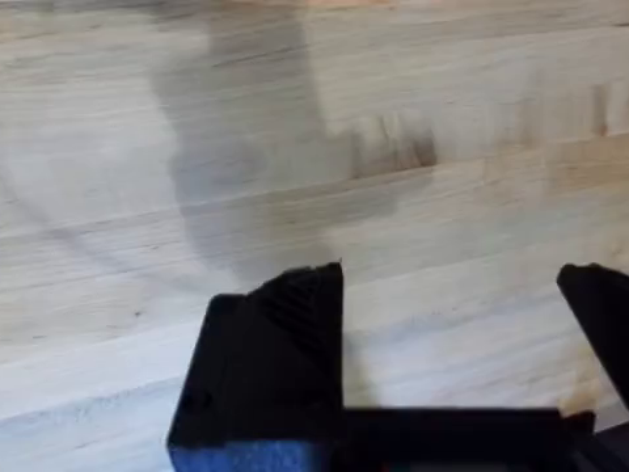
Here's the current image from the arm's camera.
Prompt: distance from camera to the spot at pixel (414, 25)? Roughly is fine.
Response: 0.34 m

Prompt: Need depth of the spot at pixel (110, 357) from the camera. Roughly is fine.
Response: 0.37 m

Prompt: How far is the spot at pixel (434, 192) beyond the spot at pixel (3, 51) as seen from the camera? Roughly is fine.
Response: 0.10 m

Prompt: What is the distance between the spot at pixel (434, 192) and the spot at pixel (414, 25), measured point to point? Roughly is fine.
Response: 0.13 m

Prompt: Distance from camera to the spot at pixel (85, 68): does it exceed 0.5 m?
Response: no

Prompt: please estimate depth for the spot at pixel (421, 328)
Roughly is fine.
Response: 0.44 m

